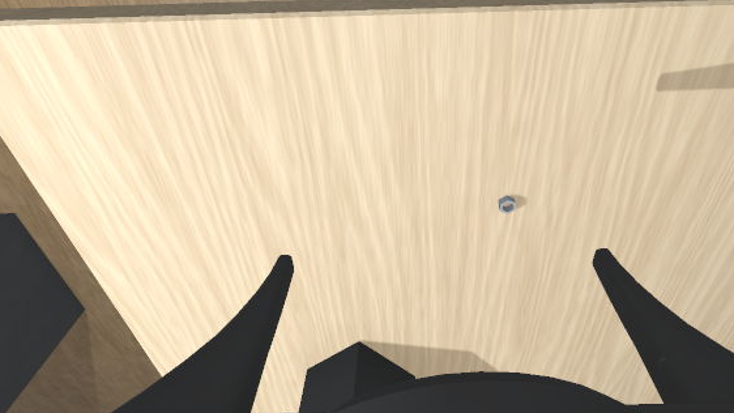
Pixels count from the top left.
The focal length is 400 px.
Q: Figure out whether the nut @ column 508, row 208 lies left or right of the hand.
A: Confirmed: right.
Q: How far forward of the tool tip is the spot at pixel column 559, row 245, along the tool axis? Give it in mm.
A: Close to 109 mm.
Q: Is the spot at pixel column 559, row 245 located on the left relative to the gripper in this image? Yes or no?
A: no
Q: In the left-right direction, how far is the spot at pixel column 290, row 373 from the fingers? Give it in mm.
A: It comes to 114 mm to the left.
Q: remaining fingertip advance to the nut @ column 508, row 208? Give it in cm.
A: 10.6 cm more.
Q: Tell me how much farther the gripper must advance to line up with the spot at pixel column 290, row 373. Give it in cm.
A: Around 11.2 cm forward.
